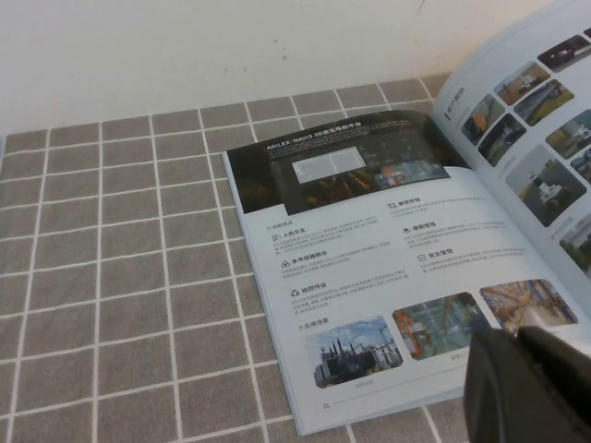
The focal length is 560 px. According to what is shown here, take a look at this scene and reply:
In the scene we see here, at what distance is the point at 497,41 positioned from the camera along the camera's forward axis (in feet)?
1.584

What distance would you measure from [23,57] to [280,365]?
1.161 ft

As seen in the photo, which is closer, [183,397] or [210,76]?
[183,397]

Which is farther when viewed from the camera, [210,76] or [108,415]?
[210,76]

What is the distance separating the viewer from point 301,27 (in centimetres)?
54.1

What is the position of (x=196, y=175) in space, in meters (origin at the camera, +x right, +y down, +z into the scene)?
(-0.086, -0.047, 0.500)

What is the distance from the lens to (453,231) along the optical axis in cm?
43.5

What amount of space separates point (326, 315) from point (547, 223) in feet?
0.595

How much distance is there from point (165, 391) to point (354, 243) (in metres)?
0.175

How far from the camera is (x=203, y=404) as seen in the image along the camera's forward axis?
1.119 ft

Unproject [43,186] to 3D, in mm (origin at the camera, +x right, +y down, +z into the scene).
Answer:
(-216, -36, 489)

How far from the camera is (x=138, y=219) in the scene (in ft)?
1.506

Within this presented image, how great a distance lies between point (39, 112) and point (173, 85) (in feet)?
0.420

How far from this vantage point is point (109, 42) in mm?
502

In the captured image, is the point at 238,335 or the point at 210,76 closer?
the point at 238,335

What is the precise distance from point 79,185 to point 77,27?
0.135 m

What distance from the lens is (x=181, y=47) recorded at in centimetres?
52.3

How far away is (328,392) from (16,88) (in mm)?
393

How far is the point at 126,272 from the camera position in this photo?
0.418 meters

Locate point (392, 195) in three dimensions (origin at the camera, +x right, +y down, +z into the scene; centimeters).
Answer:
(8.3, -2.8, 46.1)

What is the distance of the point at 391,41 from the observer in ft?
1.907
